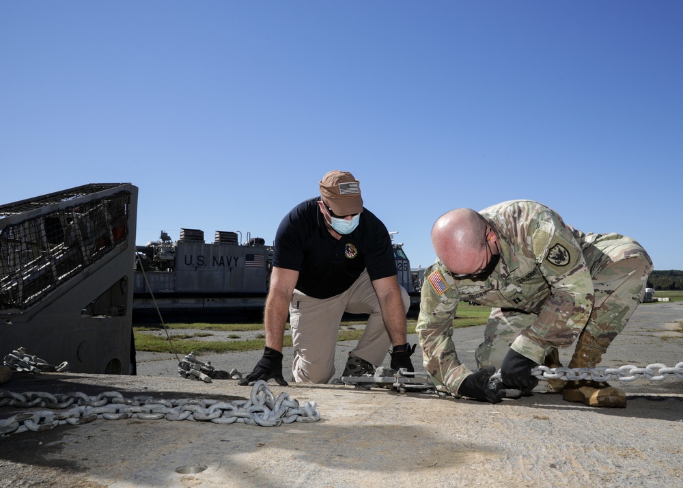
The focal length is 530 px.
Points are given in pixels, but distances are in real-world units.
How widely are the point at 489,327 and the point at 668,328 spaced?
1133 cm

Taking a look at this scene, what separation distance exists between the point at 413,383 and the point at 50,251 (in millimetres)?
2830

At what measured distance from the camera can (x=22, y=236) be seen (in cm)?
364

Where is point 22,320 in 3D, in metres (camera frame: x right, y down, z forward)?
(-2.18, 0.52, 3.59)

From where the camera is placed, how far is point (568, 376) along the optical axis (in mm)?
2629

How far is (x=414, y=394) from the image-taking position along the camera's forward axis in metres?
3.11

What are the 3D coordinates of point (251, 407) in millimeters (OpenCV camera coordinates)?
(-390, 707, 2281)

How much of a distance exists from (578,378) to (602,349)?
1.45 ft

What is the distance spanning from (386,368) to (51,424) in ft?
5.87

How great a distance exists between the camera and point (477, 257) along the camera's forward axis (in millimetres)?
2604

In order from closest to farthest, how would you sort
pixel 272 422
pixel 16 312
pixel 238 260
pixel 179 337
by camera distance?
pixel 272 422 < pixel 16 312 < pixel 179 337 < pixel 238 260

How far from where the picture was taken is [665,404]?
2.85 metres

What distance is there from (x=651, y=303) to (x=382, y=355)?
41287 millimetres

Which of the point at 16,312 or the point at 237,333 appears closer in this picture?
the point at 16,312

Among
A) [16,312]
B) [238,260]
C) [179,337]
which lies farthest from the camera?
[238,260]

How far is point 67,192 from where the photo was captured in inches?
178

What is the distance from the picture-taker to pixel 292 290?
11.9 feet

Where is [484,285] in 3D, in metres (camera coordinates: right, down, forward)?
(0.83, 0.24, 3.05)

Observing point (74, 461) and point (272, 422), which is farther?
point (272, 422)

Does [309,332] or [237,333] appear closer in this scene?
[309,332]

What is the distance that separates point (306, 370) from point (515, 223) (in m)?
2.05

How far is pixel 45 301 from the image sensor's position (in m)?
3.72

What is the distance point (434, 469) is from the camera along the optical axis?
5.43ft
